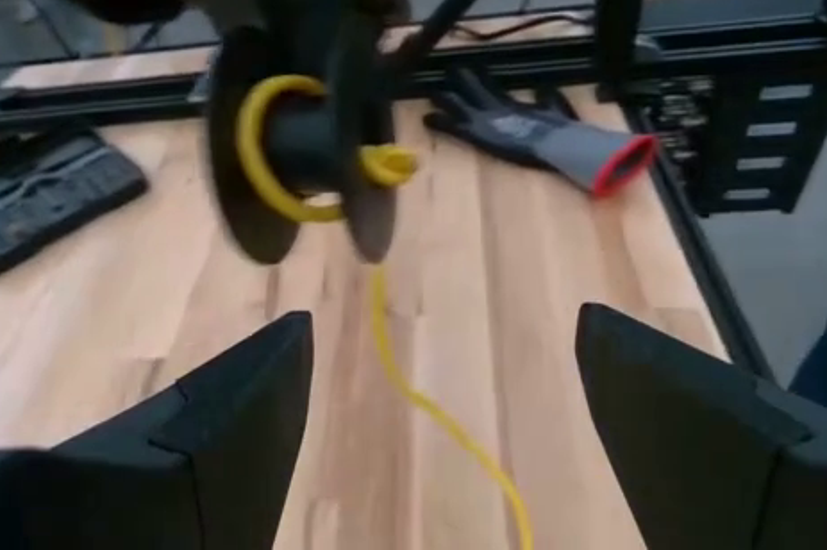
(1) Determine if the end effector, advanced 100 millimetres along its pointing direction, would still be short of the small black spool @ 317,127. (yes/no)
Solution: no
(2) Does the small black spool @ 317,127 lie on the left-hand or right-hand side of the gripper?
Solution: left
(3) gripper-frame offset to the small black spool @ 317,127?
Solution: left: 33 millimetres / up: 29 millimetres / forward: 62 millimetres
